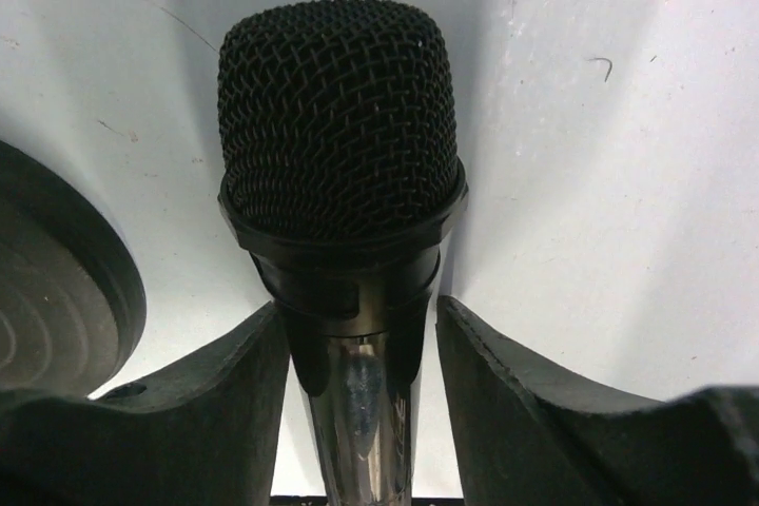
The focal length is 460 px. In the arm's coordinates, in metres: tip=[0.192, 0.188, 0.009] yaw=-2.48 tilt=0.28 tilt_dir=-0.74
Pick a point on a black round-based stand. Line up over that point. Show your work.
Black round-based stand: at (31, 310)
Spot straight below the gripper: (363, 307)
Gap right in the picture ≈ -0.094 m
Gap up in the picture ≈ 0.013 m
Picture right, in the arm's axes = (cos(yaw), sin(yaw)) = (cos(-2.48), sin(-2.48)) = (-0.789, -0.614)
Picture up, in the arm's axes = (-sin(yaw), cos(yaw)) = (0.614, -0.789)
Move = gap right · picture right + gap up · picture up = -0.094 · (-0.789, -0.614) + 0.013 · (0.614, -0.789) = (0.082, 0.047) m
New position = tip + move = (0.192, 0.188) + (0.082, 0.047) = (0.274, 0.235) m
Distance to move = √(0.082² + 0.047²) = 0.095 m
Already lined up (within 0.02 m)? 0.095 ≥ 0.02, so no
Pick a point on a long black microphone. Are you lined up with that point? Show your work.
Long black microphone: at (344, 192)
Spot straight below the gripper: (363, 307)
Gap right in the picture ≈ -0.001 m
Gap up in the picture ≈ 0.064 m
Picture right, in the arm's axes = (cos(yaw), sin(yaw)) = (cos(-2.48), sin(-2.48)) = (-0.789, -0.614)
Picture up, in the arm's axes = (-sin(yaw), cos(yaw)) = (0.614, -0.789)
Move = gap right · picture right + gap up · picture up = -0.001 · (-0.789, -0.614) + 0.064 · (0.614, -0.789) = (0.040, -0.050) m
New position = tip + move = (0.192, 0.188) + (0.040, -0.050) = (0.232, 0.138) m
Distance to move = √(0.040² + (-0.050)²) = 0.064 m
Lined up (within 0.02 m)? 0.064 ≥ 0.02, so no
